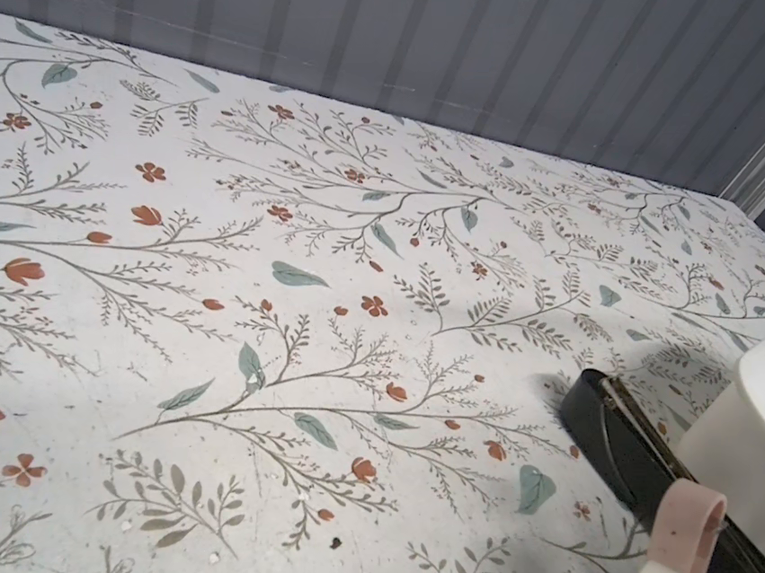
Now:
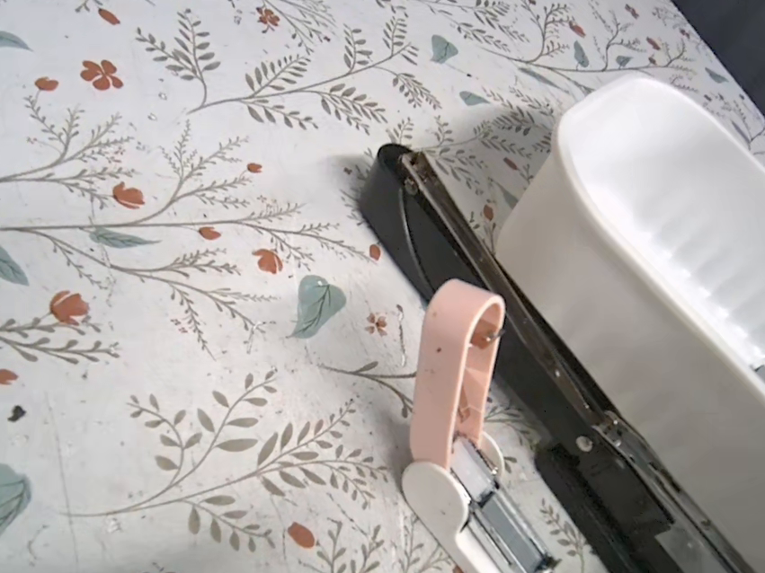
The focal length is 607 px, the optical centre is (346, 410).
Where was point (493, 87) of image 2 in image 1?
[652, 327]
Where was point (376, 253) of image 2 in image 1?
[575, 453]
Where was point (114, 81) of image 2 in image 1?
[382, 310]
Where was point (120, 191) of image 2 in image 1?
[390, 388]
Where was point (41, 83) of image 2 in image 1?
[337, 310]
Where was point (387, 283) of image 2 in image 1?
[587, 478]
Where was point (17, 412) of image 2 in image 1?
[335, 542]
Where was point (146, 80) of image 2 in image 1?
[402, 311]
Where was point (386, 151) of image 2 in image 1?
[587, 374]
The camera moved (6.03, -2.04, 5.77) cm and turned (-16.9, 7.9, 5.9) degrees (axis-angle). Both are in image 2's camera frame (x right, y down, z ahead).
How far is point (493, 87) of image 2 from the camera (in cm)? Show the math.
In image 1: (652, 327)
Lens distortion: small, but non-square pixels can throw off triangulation
Estimated depth ~ 37.8 cm
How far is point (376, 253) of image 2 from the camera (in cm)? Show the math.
In image 1: (575, 453)
Lens distortion: small, but non-square pixels can throw off triangulation
Estimated depth ~ 26.8 cm
